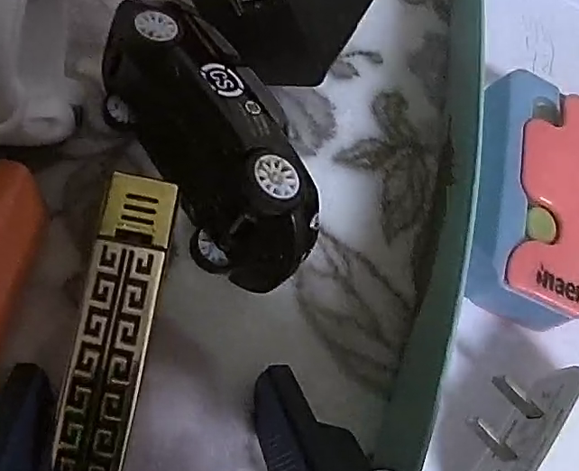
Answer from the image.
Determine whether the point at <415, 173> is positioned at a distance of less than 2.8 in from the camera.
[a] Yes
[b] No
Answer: b
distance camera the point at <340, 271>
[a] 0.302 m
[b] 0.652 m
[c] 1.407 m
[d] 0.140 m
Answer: d
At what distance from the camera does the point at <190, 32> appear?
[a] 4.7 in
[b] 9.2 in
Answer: a
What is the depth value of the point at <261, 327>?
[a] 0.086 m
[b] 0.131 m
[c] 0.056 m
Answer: b
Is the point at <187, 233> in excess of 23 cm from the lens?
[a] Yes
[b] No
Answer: b
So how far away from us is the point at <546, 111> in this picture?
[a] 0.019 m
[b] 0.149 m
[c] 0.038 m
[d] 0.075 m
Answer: b
